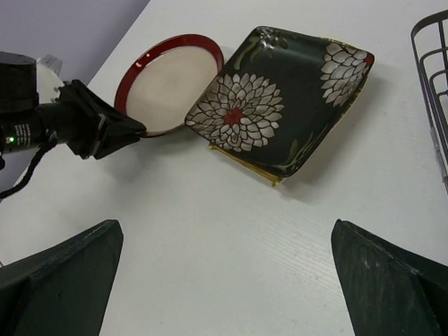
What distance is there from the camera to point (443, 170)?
14.12 inches

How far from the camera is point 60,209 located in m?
0.62

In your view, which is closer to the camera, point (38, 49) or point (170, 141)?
point (170, 141)

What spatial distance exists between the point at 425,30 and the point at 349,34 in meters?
0.10

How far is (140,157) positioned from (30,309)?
51.4 centimetres

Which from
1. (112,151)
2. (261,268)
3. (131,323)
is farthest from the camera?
(112,151)

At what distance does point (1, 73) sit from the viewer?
376 mm

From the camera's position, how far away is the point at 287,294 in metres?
0.37

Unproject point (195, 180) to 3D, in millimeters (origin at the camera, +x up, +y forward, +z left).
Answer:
(-18, 507, 40)

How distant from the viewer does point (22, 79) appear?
391 mm

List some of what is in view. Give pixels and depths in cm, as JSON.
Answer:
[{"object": "yellow plate", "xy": [246, 166], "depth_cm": 44.3}]

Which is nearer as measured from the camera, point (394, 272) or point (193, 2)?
point (394, 272)

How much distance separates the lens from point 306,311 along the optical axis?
0.36 meters

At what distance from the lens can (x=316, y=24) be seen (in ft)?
1.79

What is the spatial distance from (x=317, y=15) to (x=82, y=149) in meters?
0.41

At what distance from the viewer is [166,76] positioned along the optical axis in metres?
0.60

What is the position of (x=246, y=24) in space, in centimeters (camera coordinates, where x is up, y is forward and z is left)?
(25.0, 62.0, -3.8)

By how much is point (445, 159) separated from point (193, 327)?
332 millimetres
